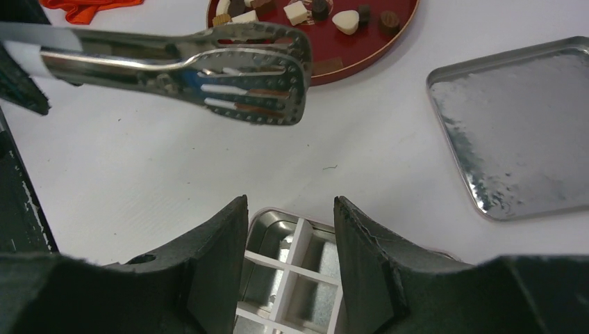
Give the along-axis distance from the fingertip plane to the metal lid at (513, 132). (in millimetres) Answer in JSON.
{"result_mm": 144}
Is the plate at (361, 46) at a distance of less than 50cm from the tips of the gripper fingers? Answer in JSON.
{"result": true}
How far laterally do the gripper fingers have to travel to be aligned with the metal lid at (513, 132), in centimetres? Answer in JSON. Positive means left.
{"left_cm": -23.2}
